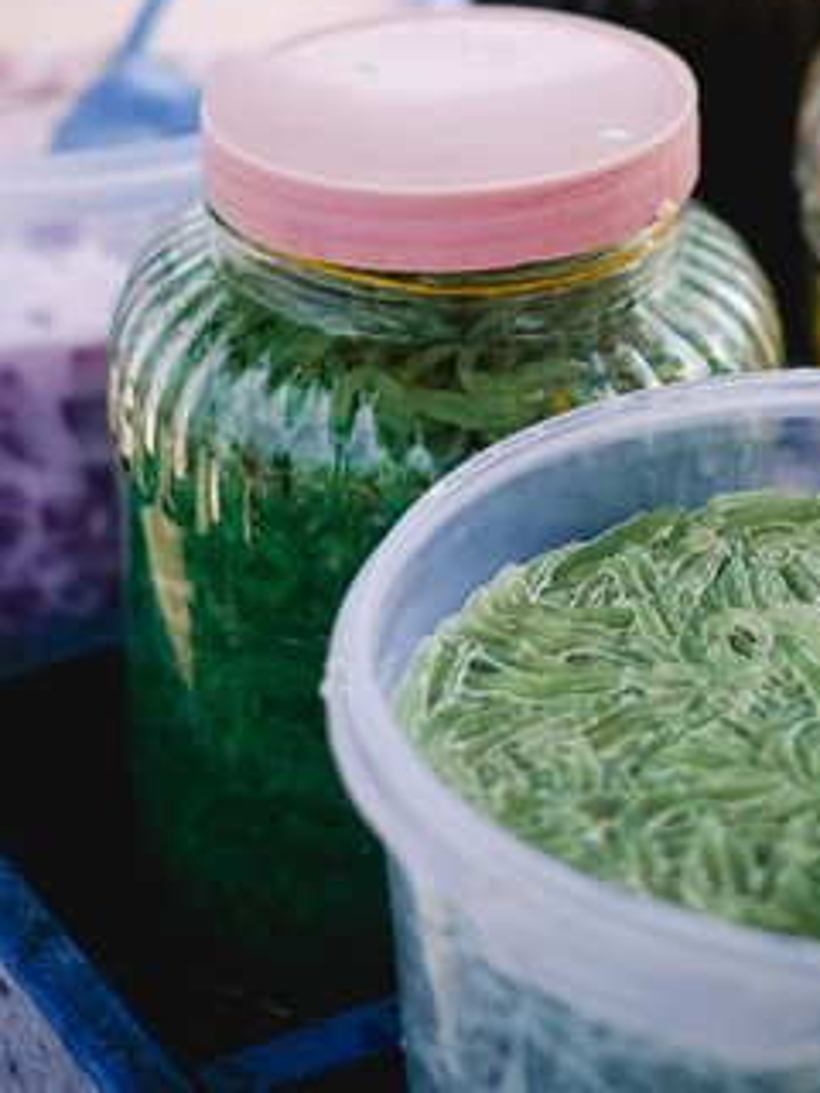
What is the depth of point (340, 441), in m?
0.67
